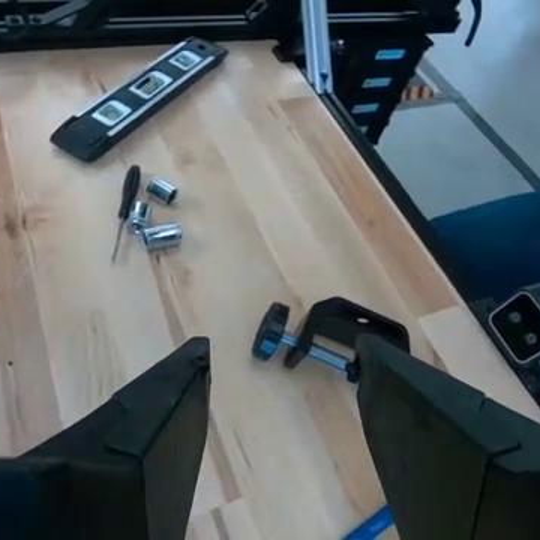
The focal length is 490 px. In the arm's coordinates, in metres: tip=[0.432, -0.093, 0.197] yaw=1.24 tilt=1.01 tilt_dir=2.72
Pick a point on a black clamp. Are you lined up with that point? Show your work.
Black clamp: pixel (324, 333)
Where the gripper would land if lowered vertically: (209, 529)
Error right in the image ≈ 0.070 m
Error up in the image ≈ 0.118 m
Image right, in the arm's axes = (cos(yaw), sin(yaw)) = (cos(1.24), sin(1.24)) = (0.325, 0.946)
Image up, in the arm's axes = (-sin(yaw), cos(yaw)) = (-0.946, 0.325)
Move = error right × image right + error up × image up = 0.070 × (0.325, 0.946) + 0.118 × (-0.946, 0.325) = (-0.089, 0.105) m
New position = tip + move = (0.432, -0.093) + (-0.089, 0.105) = (0.343, 0.012) m
Distance to move = √((-0.089)² + 0.105²) = 0.138 m
Lined up (within 0.02 m)? 0.138 ≥ 0.02, so no
